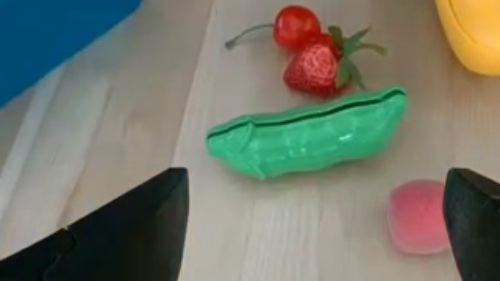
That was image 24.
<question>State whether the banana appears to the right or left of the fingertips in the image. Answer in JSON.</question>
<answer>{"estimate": "right"}</answer>
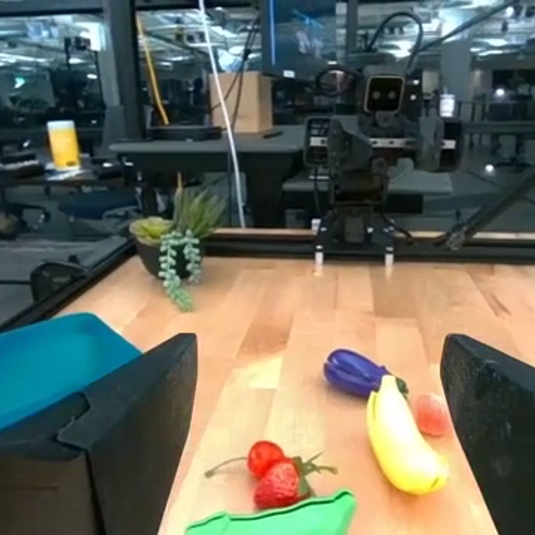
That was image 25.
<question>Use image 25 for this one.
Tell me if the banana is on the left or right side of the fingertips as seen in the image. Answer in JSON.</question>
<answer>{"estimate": "right"}</answer>
